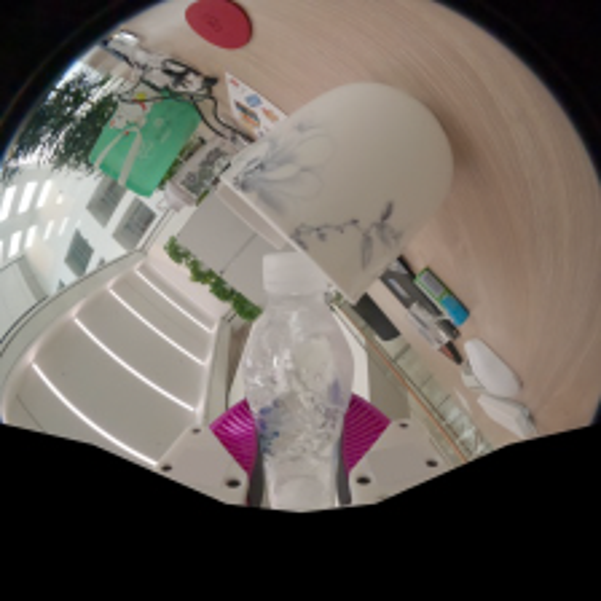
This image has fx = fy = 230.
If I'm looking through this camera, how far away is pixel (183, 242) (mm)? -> 2601 mm
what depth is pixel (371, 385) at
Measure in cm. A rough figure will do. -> 351 cm
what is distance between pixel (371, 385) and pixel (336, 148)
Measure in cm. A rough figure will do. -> 390 cm
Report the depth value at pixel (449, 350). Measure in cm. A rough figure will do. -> 40 cm
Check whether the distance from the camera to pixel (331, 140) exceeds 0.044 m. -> Yes
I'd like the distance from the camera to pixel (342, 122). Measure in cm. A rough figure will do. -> 6 cm
